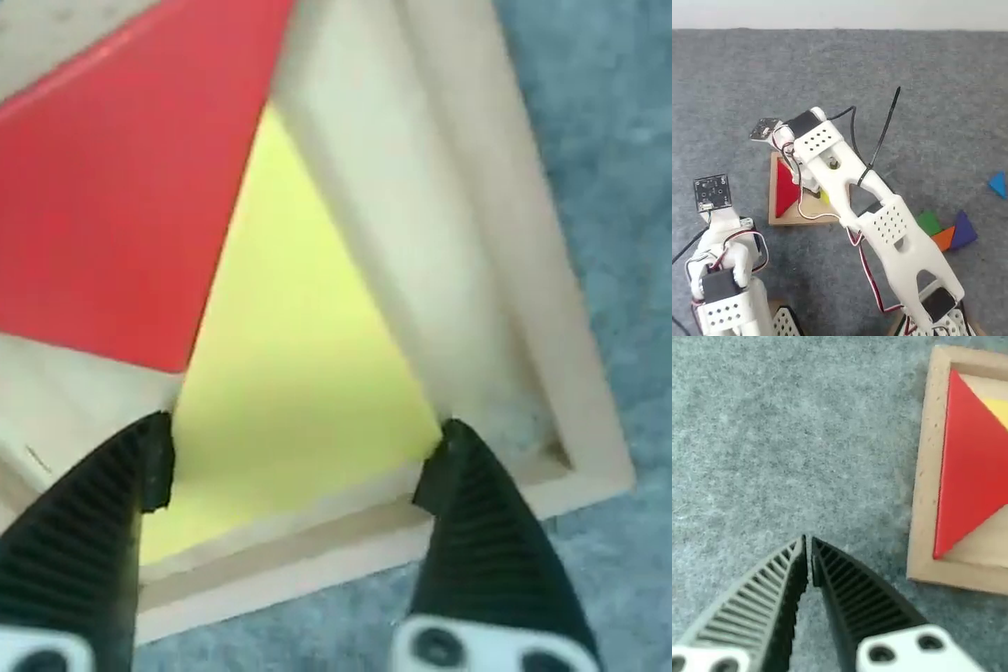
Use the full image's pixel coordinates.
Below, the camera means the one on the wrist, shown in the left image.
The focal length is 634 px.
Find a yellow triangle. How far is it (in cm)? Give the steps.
Location: (286, 365)
Edge pixels: (199, 335), (428, 402)
Size in the image = √((428 − 199)² + (402 − 335)²) = 239 px
Physical size ≈ 4.9 cm
Distance from the camera = focal length × physical size / size in the image = 634 × 4.9 / 239 = 13.0 cm
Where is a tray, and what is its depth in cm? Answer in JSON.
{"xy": [532, 280], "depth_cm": 11.5}
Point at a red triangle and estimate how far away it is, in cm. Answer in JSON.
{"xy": [69, 210], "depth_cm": 11.0}
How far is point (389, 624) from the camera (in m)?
0.167
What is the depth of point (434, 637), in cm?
7.5
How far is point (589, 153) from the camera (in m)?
0.105
